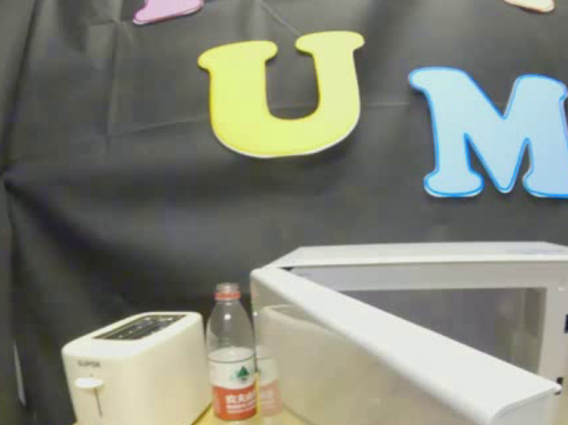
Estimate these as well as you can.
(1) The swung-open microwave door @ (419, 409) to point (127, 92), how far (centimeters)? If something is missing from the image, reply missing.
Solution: From the swung-open microwave door @ (419, 409) to point (127, 92) it is 95.5 cm.
